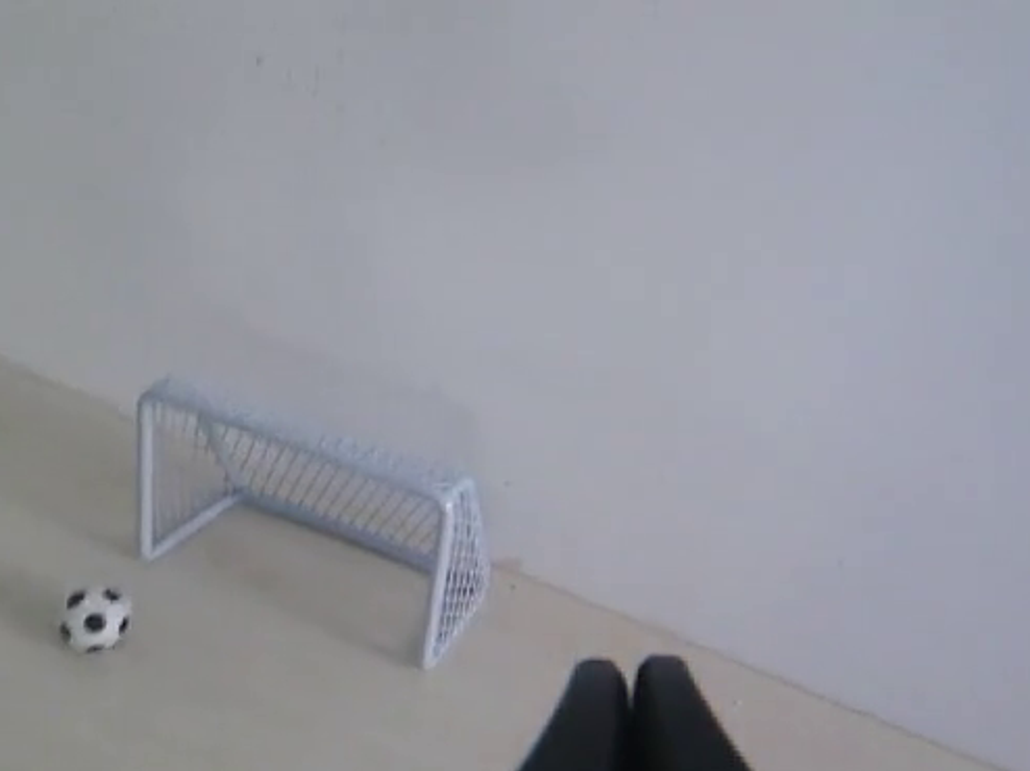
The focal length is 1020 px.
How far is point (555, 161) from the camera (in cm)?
58.1
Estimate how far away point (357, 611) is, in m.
0.663
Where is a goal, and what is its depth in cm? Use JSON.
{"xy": [215, 457], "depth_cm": 69.4}
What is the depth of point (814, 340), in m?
0.573
